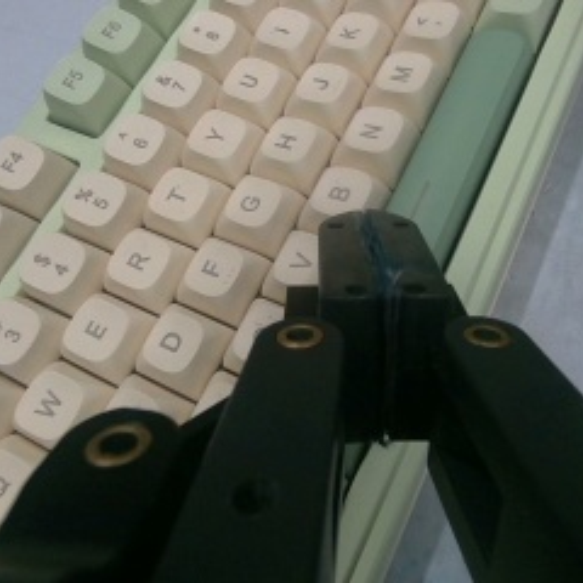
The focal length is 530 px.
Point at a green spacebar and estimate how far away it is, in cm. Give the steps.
Location: (440, 183)
Edge pixels: (427, 126), (491, 155)
Size in the image = sqrt((491 - 427)^2 + (155 - 126)^2) = 70 px
Physical size: about 1.7 cm
Distance = focal length * physical size / size in the image = 530 * 1.7 / 70 = 12.9 cm
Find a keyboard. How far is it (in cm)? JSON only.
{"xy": [234, 120], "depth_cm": 13.6}
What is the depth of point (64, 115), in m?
0.146
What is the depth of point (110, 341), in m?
0.119
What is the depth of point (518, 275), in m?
0.138
